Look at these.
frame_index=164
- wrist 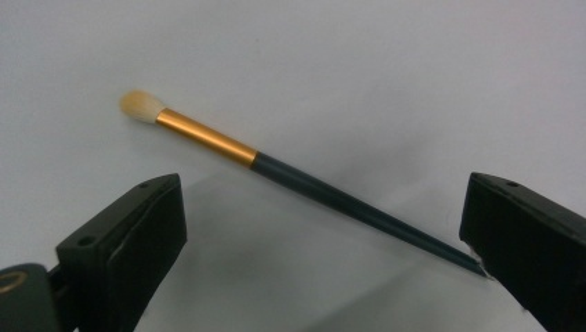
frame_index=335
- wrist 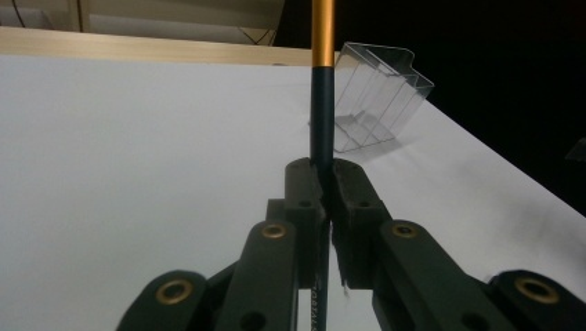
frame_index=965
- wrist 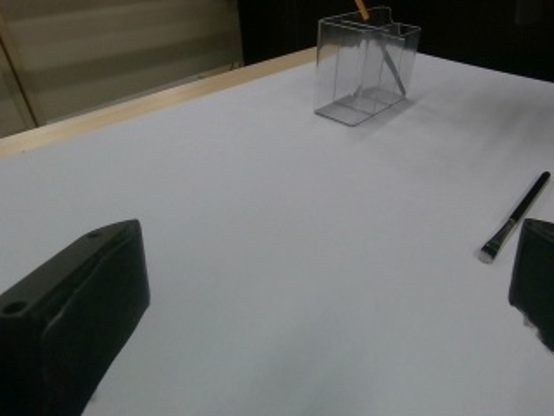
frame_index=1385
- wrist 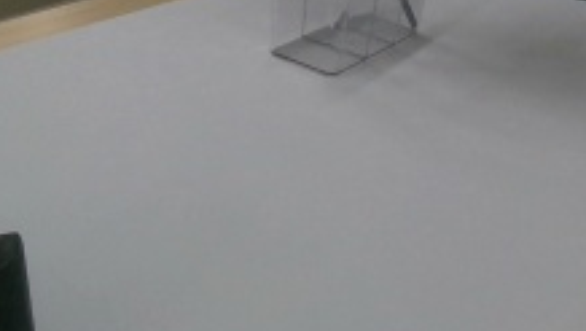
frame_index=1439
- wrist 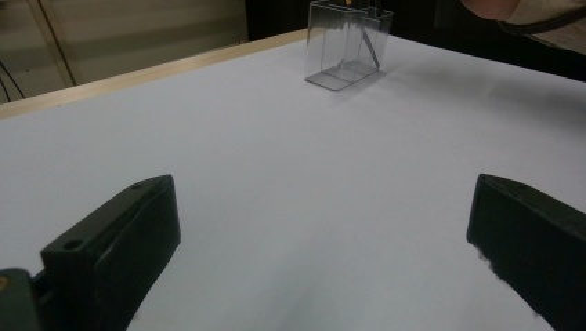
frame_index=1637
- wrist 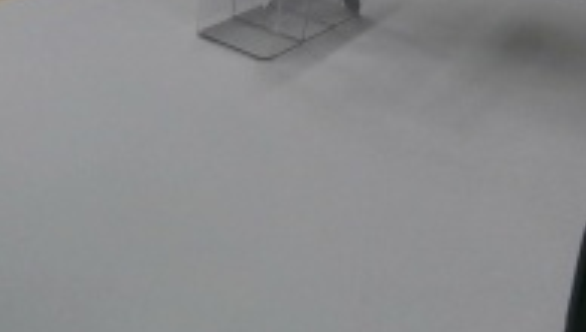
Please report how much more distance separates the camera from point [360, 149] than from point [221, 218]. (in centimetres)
6.7 cm
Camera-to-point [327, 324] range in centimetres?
24.0 cm
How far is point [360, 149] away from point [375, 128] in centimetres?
2.6 cm
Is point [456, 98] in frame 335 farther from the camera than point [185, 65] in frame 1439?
yep
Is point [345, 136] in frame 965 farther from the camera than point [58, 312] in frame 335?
yep
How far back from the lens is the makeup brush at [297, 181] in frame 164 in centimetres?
11.3 cm
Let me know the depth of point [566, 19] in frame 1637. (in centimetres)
56.0 cm
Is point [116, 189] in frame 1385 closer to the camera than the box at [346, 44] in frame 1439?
yep
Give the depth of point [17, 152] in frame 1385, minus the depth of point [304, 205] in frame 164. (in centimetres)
18.5 cm
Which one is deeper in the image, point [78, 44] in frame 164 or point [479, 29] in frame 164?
point [479, 29] in frame 164
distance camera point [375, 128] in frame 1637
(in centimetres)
36.7 cm
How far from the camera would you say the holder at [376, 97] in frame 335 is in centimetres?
29.0 cm
